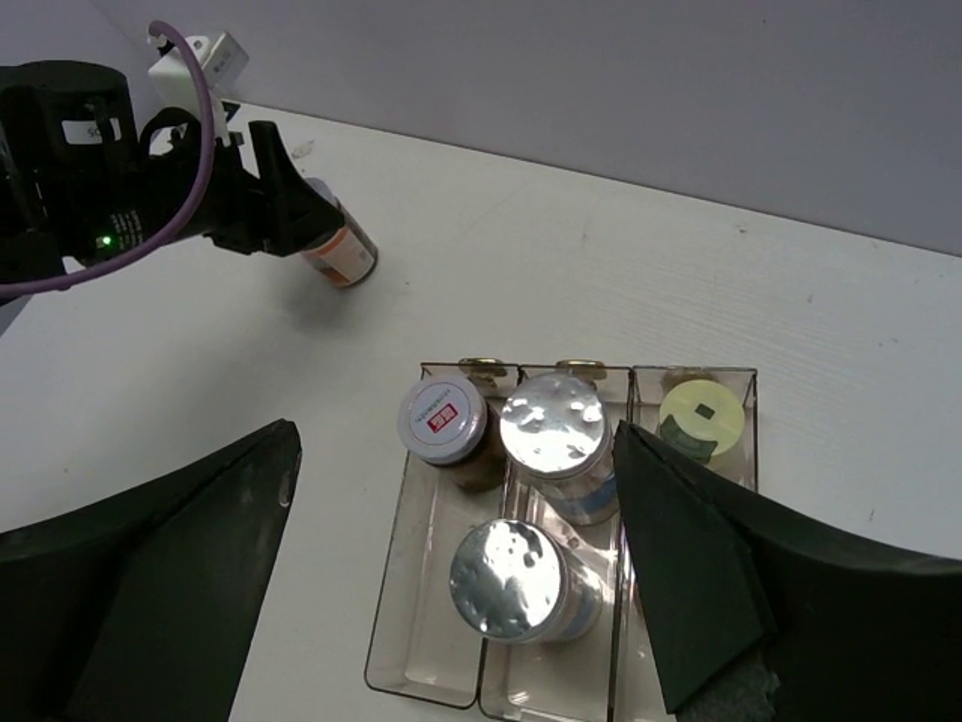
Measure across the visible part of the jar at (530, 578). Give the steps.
True size ≈ 5.5 cm
Edge pixels: (485, 636), (558, 544)
Size in the image = √((558 - 485)² + (636 - 544)²) = 117 px
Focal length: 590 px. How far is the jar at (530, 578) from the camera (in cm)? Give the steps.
Distance from the camera = focal length · true size / size in the image = 590 · 5.5 / 117 = 27.7 cm
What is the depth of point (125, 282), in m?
0.707
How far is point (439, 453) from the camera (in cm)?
38.3
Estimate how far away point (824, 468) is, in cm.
40.2
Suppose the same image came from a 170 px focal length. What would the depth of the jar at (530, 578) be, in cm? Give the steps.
Distance from the camera = focal length · true size / size in the image = 170 · 5.5 / 117 = 8.0 cm
